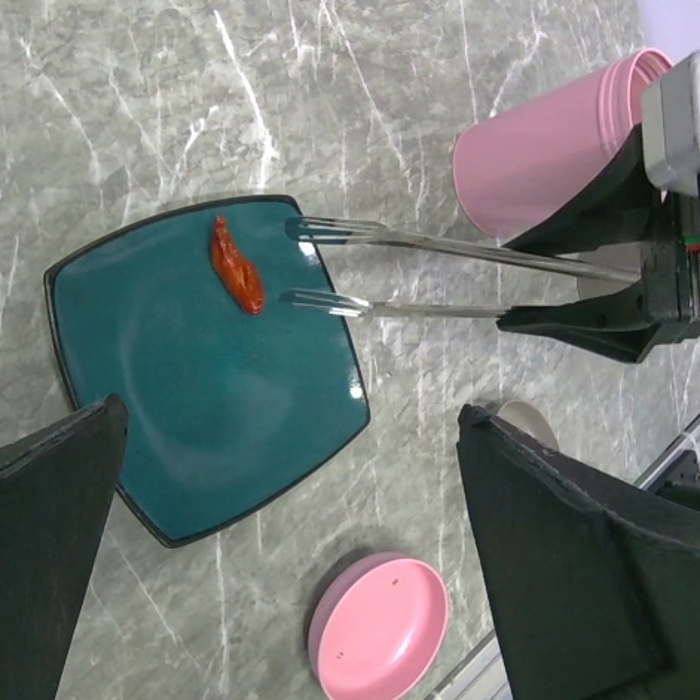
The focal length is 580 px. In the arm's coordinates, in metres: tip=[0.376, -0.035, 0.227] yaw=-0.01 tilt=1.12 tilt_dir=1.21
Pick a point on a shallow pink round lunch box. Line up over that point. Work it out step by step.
Shallow pink round lunch box: at (379, 621)
Where the gripper would land: (87, 415)
Error right in the image ≈ 0.216 m
Error up in the image ≈ -0.150 m
Image right, in the arm's axes = (cos(yaw), sin(yaw)) = (cos(-0.01), sin(-0.01)) = (1.000, -0.010)
Image up, in the arm's axes = (-sin(yaw), cos(yaw)) = (0.010, 1.000)
Move = error right × image right + error up × image up = 0.216 × (1.000, -0.010) + (-0.150) × (0.010, 1.000) = (0.214, -0.152) m
New position = tip + move = (0.376, -0.035) + (0.214, -0.152) = (0.590, -0.187) m
Length of the move = √(0.214² + (-0.152)²) = 0.262 m
Lined up to begin with (within 0.02 m)? 0.262 ≥ 0.02, so no
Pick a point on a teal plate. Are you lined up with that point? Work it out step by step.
Teal plate: at (244, 402)
Where the gripper would land: (87, 415)
Error right in the image ≈ 0.092 m
Error up in the image ≈ 0.009 m
Image right, in the arm's axes = (cos(yaw), sin(yaw)) = (cos(-0.01), sin(-0.01)) = (1.000, -0.010)
Image up, in the arm's axes = (-sin(yaw), cos(yaw)) = (0.010, 1.000)
Move = error right × image right + error up × image up = 0.092 × (1.000, -0.010) + 0.009 × (0.010, 1.000) = (0.092, 0.008) m
New position = tip + move = (0.376, -0.035) + (0.092, 0.008) = (0.468, -0.027) m
Length of the move = √(0.092² + 0.008²) = 0.092 m
Lined up (within 0.02 m)? 0.092 ≥ 0.02, so no
